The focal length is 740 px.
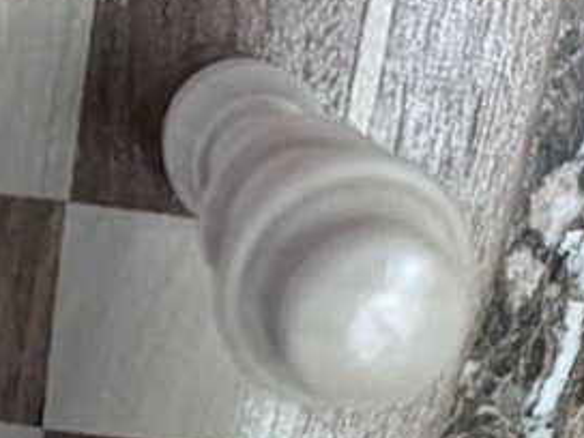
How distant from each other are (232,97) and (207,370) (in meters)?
0.04

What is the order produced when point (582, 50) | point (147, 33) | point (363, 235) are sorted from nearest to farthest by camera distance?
point (363, 235), point (147, 33), point (582, 50)

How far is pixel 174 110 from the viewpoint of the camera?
2.96 inches

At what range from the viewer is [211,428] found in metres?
0.09

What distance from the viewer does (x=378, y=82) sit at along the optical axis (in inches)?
3.26

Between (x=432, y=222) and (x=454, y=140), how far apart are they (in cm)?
5.1

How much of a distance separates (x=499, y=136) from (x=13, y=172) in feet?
0.19

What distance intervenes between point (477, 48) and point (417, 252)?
0.179 feet

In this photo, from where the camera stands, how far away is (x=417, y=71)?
84 millimetres

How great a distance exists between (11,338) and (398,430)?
53mm

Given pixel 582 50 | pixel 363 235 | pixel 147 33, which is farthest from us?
pixel 582 50

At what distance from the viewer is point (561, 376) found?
0.441 feet

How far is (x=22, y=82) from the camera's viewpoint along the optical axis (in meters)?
0.07

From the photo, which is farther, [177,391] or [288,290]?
[177,391]

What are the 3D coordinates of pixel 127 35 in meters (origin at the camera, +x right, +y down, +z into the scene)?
(-0.017, -0.020, 0.075)

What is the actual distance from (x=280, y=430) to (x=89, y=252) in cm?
3.5

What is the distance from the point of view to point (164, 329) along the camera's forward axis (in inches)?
3.41

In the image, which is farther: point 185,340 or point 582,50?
point 582,50

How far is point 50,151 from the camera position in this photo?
77 millimetres

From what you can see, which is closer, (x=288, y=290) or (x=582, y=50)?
(x=288, y=290)

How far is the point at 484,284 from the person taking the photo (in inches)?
3.72

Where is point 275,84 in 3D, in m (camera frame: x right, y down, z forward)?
(-0.001, -0.013, 0.074)

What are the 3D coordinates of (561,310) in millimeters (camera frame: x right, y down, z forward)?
(50, 16, 129)
